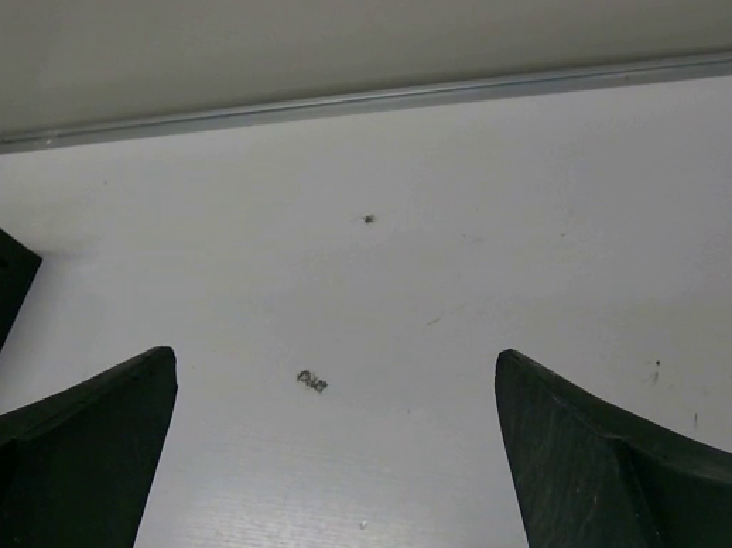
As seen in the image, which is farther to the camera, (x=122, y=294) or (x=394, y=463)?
(x=122, y=294)

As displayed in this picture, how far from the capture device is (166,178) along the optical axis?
0.650 metres

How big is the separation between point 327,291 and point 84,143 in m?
0.469

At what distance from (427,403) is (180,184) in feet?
1.286

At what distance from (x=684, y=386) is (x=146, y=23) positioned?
0.638 meters

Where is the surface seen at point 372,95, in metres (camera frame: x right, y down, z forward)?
(0.007, -0.204, 0.641)

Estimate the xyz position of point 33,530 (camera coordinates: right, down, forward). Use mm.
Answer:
(-51, 40, 82)

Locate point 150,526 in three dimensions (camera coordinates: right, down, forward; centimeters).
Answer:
(-17.4, 20.4, 43.5)

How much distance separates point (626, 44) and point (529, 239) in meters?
0.243

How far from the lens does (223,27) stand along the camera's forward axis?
24.12 inches

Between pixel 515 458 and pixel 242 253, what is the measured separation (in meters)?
0.462

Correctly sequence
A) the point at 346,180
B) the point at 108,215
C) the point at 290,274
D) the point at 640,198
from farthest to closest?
the point at 108,215
the point at 346,180
the point at 290,274
the point at 640,198

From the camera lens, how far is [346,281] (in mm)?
508

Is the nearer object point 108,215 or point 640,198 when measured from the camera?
point 640,198

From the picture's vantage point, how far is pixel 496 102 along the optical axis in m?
0.574

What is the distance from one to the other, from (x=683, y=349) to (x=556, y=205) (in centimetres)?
15.9

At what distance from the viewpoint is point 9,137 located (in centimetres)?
82.5

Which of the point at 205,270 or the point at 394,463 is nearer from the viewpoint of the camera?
the point at 394,463

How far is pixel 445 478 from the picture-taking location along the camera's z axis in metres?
0.398

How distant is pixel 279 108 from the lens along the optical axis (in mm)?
674

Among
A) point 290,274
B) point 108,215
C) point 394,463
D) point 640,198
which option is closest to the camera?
point 394,463

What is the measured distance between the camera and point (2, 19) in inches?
25.50

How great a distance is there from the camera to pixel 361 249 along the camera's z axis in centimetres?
52.3
